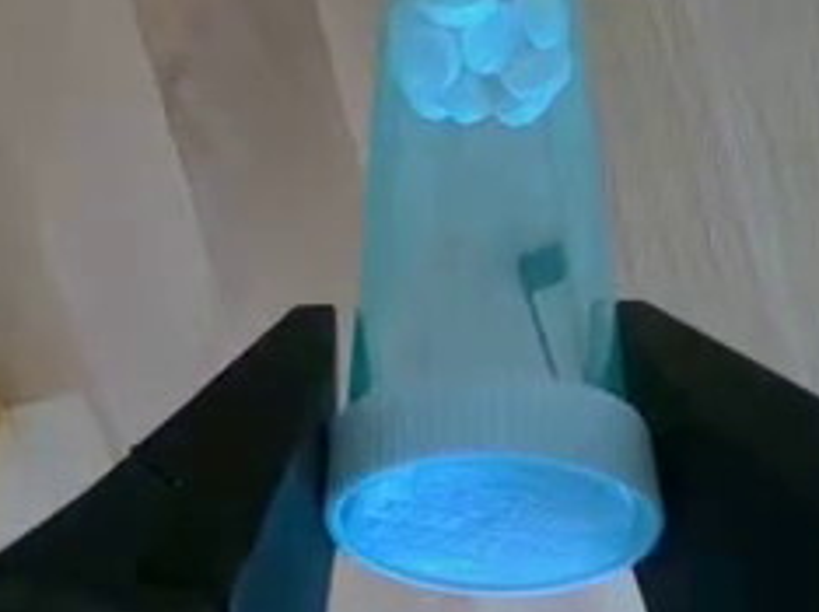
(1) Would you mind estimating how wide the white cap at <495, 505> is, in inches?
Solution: 1.0 inches or so.
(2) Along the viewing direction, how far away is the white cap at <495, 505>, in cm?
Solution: Its depth is about 8.6 centimeters.
